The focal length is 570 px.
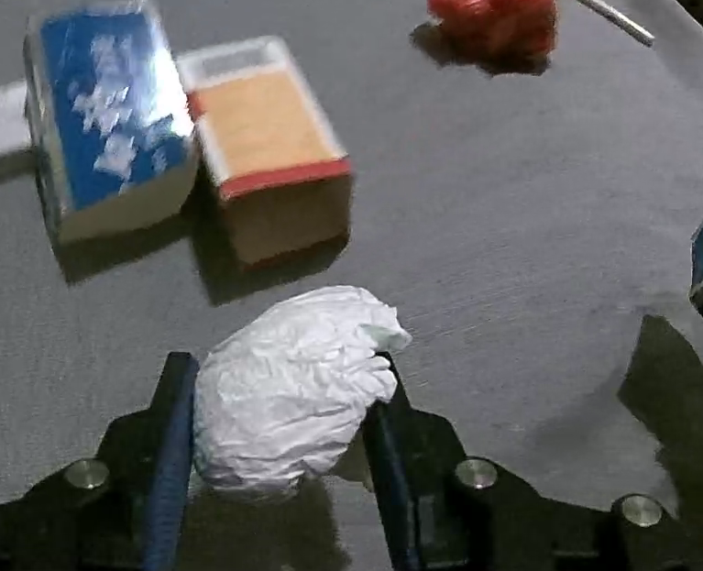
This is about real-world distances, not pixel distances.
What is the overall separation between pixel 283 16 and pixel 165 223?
0.516 feet

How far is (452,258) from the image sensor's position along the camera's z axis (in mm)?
228

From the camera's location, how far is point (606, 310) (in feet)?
0.74

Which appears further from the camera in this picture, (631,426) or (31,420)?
(631,426)

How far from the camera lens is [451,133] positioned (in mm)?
265

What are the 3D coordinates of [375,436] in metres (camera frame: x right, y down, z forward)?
(0.005, 0.027, 0.100)

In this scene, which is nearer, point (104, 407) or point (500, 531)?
point (500, 531)

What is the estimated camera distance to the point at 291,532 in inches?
6.67

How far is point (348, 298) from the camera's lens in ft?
0.39

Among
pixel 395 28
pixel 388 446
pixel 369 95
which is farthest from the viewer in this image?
pixel 395 28

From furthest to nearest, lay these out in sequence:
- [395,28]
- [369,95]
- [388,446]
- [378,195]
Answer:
[395,28]
[369,95]
[378,195]
[388,446]

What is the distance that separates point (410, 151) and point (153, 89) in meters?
0.12

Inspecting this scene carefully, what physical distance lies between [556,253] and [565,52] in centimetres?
16.0

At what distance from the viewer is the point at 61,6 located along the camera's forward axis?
0.28 meters

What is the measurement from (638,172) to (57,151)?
0.28m

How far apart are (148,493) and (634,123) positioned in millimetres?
316

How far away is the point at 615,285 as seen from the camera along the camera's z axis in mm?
232

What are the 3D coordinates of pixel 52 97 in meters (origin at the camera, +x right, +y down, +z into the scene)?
(-0.111, -0.069, 0.179)

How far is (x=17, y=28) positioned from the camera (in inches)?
10.63

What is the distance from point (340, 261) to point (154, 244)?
0.07 m

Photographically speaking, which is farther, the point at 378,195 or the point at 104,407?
the point at 378,195

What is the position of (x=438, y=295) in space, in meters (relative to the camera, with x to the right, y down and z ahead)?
(0.034, 0.004, 0.219)

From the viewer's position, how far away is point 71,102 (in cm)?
18.0
